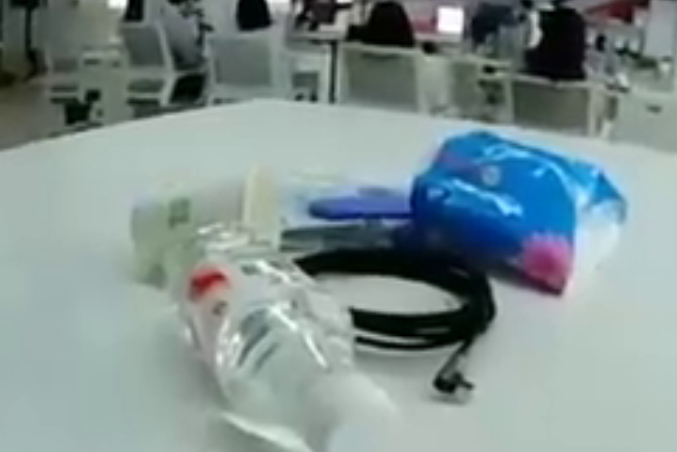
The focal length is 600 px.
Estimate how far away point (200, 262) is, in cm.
27.3
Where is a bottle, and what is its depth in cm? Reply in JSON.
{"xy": [273, 341], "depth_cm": 22.3}
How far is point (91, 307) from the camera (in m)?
0.330
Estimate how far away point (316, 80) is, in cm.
420.9
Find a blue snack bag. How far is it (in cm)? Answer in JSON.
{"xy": [529, 209], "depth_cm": 40.7}
